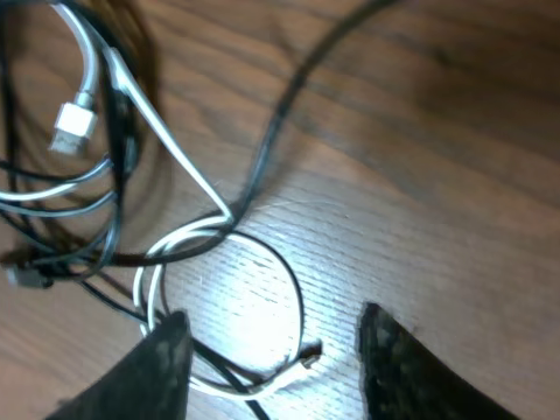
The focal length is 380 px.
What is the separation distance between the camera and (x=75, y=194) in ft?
0.679

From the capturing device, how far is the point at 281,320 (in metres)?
0.186

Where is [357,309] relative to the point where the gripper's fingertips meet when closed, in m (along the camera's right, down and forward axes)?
(0.039, 0.011, 0.080)

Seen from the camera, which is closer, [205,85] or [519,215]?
[519,215]

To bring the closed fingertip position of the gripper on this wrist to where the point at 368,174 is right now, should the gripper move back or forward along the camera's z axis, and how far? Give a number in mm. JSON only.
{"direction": "forward", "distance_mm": 68}

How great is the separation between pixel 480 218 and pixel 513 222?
0.039 feet

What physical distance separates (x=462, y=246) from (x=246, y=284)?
9.9cm

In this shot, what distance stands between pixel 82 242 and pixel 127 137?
0.071m

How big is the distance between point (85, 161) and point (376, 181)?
15.2 centimetres

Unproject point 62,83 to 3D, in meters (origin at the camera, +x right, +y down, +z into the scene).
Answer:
(-0.116, -0.068, 0.196)

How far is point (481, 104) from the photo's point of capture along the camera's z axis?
0.146 metres

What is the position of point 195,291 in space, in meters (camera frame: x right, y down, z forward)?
(-0.044, 0.042, 0.197)

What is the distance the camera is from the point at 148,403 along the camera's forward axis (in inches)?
2.40

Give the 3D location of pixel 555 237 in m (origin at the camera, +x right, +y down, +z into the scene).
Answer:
(0.106, 0.010, 0.148)

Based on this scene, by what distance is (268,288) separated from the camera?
0.185 m

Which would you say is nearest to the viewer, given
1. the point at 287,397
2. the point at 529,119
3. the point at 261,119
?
the point at 529,119

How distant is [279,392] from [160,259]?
93 millimetres

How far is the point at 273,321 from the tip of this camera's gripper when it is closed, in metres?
0.095

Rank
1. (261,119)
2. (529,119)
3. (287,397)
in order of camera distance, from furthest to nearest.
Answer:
(287,397)
(261,119)
(529,119)

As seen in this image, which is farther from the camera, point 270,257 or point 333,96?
point 270,257

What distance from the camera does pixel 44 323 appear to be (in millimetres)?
232

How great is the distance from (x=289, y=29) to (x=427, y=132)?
7.2cm

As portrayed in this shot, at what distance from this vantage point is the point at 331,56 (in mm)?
158

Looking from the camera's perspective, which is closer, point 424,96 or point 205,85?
point 424,96

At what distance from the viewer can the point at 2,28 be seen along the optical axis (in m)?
0.200

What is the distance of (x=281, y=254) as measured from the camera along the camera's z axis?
0.591 feet

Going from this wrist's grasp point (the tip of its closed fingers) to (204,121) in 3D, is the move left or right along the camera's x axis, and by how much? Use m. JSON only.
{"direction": "left", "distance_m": 0.032}
